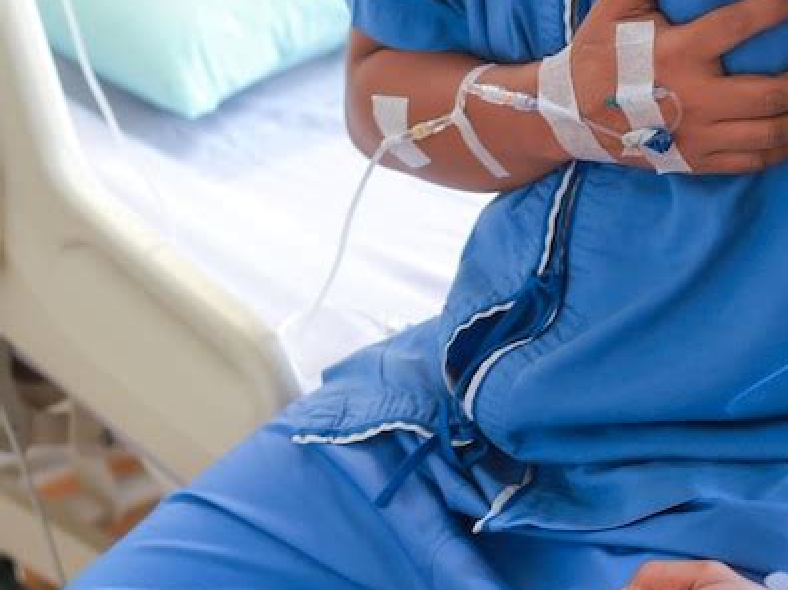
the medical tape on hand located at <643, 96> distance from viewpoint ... 1.67 m
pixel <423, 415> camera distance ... 1.86 m
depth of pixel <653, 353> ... 1.72 m
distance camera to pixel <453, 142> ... 1.85 m
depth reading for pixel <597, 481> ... 1.77 m
